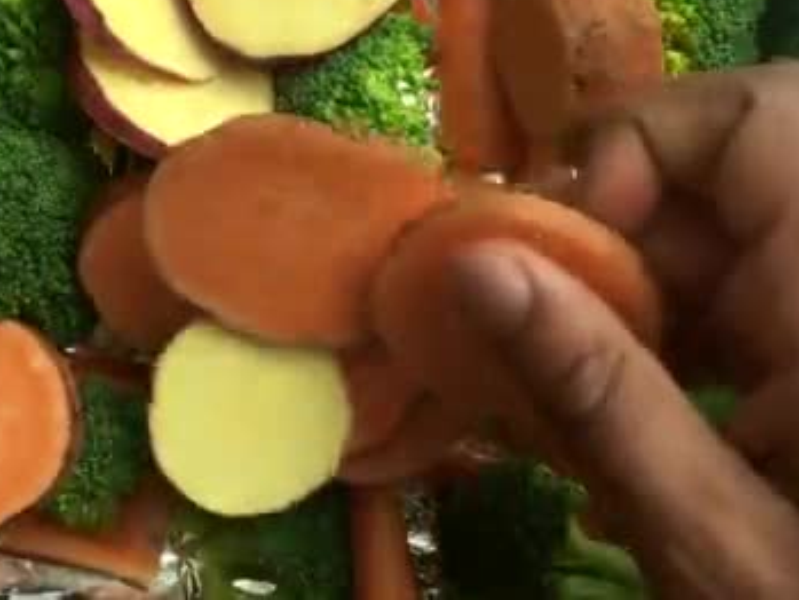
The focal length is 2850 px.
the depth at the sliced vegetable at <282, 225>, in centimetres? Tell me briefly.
The camera is 68.0 cm from the sliced vegetable at <282, 225>.

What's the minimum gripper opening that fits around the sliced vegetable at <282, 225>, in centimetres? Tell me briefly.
Just about 5.4 cm.

